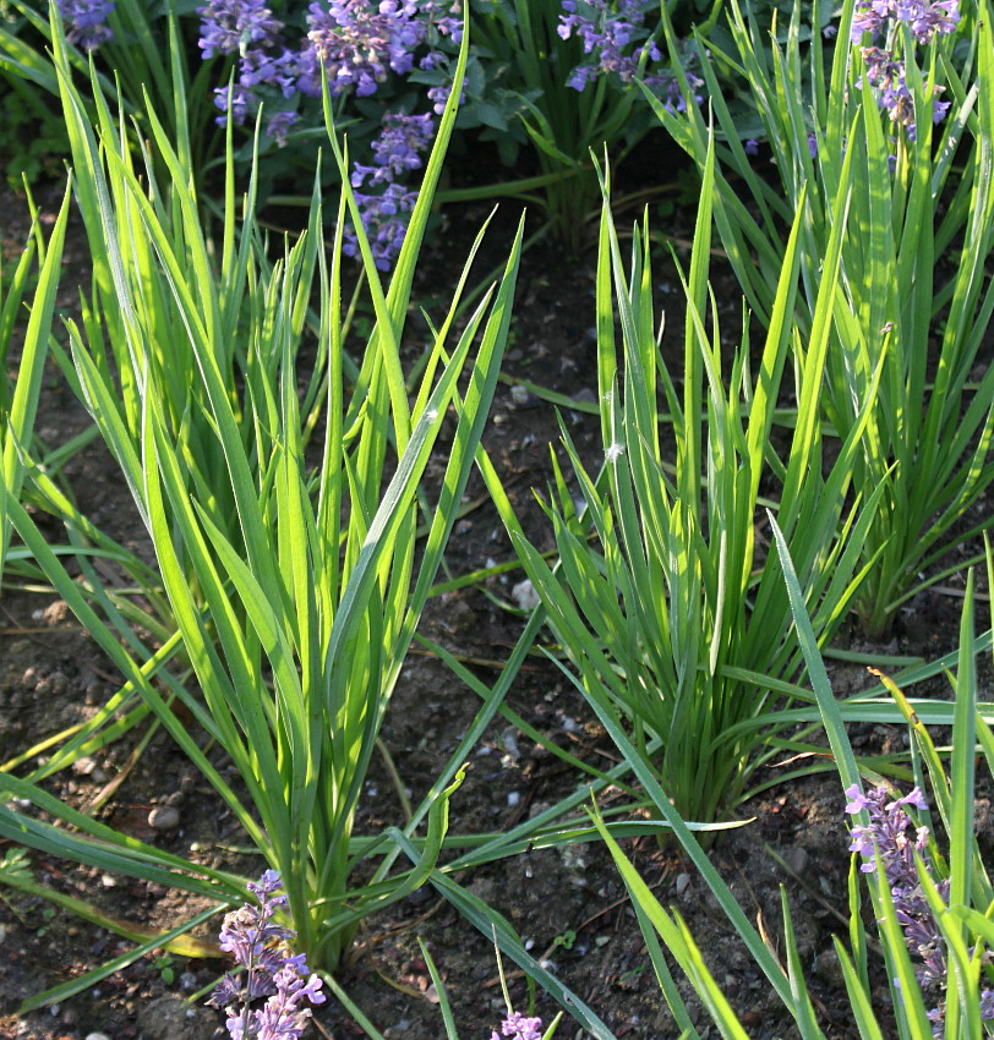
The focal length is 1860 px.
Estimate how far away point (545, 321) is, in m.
1.541
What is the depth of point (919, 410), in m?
1.240
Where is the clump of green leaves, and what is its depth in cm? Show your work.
Position in the image: (693, 526)
Endpoints: (683, 815), (713, 149)
Size in pixels = sqrt((713 - 683)^2 + (815 - 149)^2) = 667 px
True size ≈ 40.0 cm
Distance = focal length * true size / size in pixels = 1860 * 40.0 / 667 = 111.5 cm
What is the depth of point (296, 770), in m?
1.041
